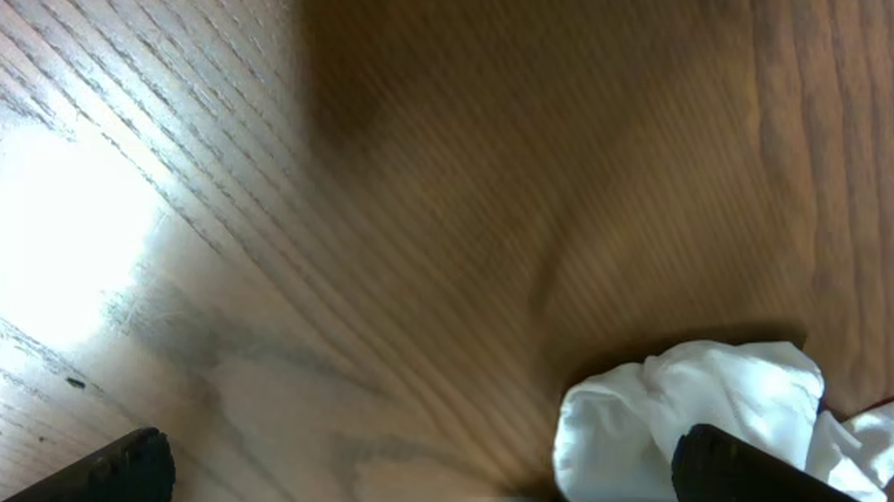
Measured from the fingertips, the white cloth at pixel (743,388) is 20.0 centimetres away.
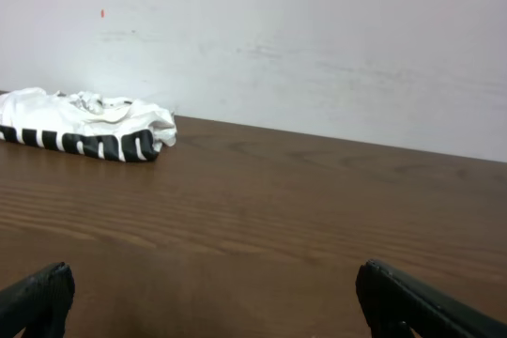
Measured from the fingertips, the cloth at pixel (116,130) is 39.5 centimetres away.
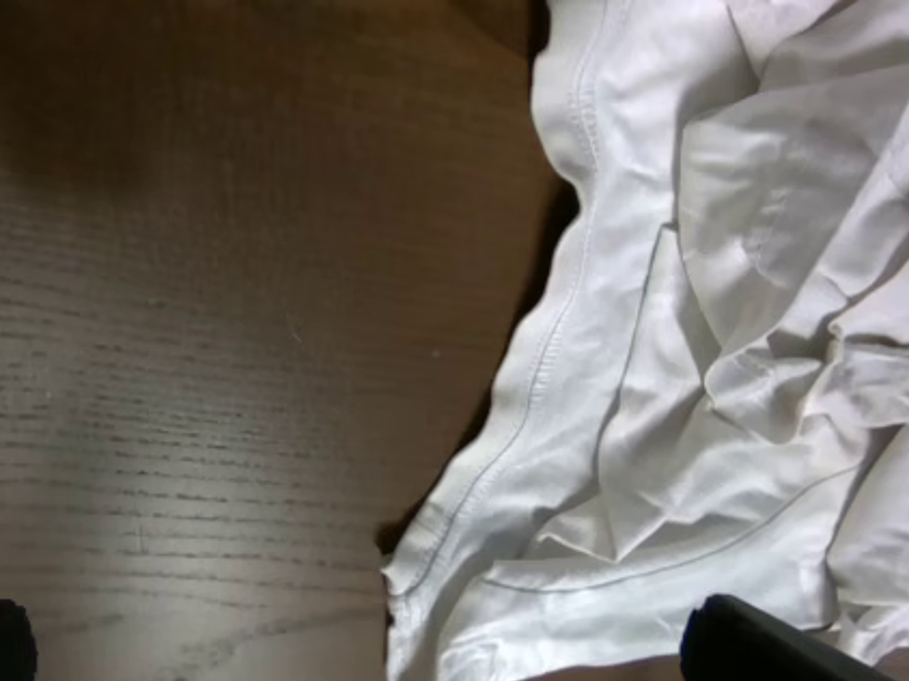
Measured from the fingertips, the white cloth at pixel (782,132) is 18.1 centimetres away.
